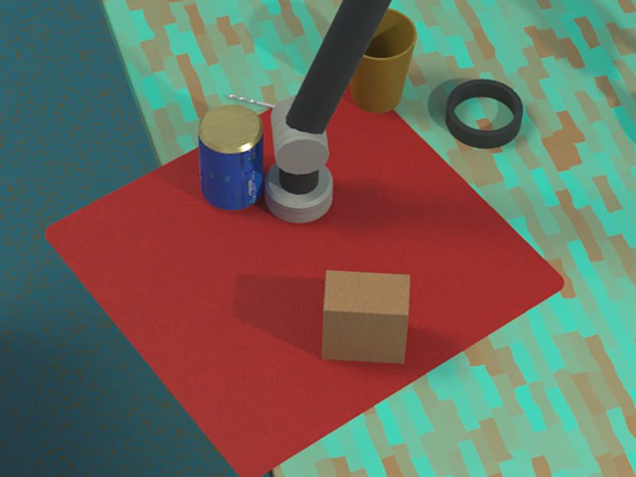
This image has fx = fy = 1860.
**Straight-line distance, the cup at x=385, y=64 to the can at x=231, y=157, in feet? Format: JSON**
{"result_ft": 0.8}

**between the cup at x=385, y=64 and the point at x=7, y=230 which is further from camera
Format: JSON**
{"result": "point at x=7, y=230"}

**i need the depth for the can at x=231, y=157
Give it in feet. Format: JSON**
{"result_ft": 6.8}

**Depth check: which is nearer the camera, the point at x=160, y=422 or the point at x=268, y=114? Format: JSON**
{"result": "point at x=268, y=114"}

